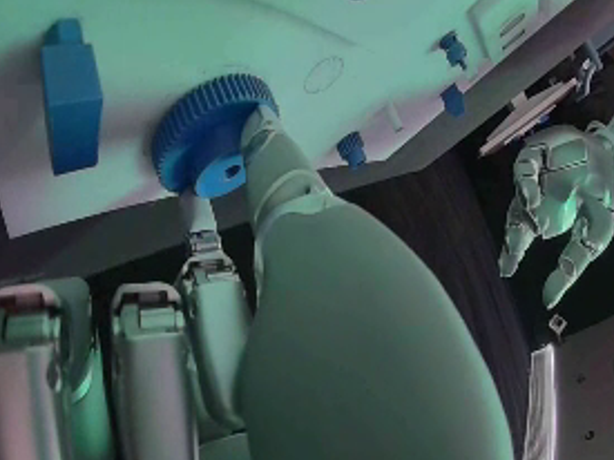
- longest side of the blue block at column 68, row 65: 3.0 cm.
